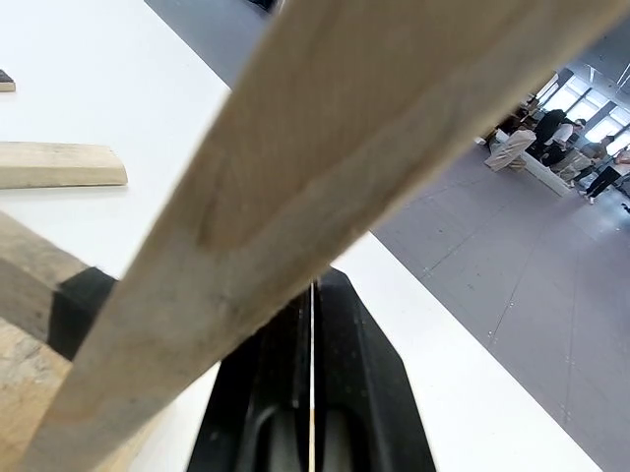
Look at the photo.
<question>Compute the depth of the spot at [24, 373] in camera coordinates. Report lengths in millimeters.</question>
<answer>142 millimeters</answer>
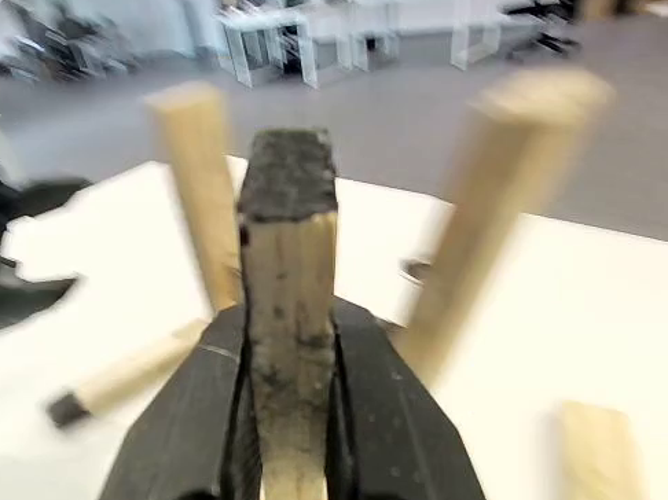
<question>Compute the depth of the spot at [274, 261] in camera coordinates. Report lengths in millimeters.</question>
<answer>60 millimeters</answer>
